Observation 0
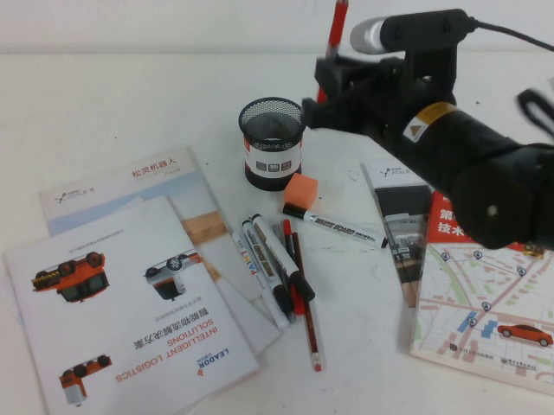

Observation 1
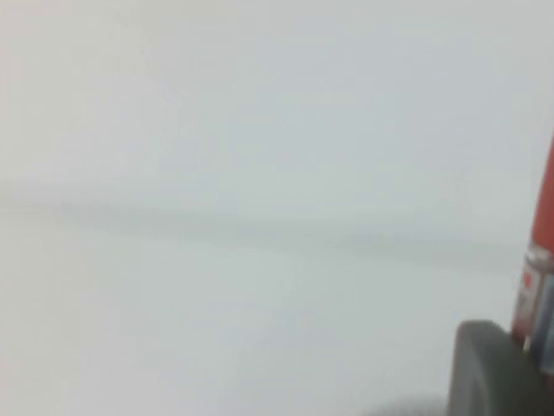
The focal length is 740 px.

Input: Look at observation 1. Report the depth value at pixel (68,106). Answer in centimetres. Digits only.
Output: 63.3
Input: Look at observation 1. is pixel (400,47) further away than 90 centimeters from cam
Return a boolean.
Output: false
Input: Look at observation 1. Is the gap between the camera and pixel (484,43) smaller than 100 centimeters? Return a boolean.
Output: true
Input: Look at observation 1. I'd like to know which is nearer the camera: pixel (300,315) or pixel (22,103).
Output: pixel (300,315)
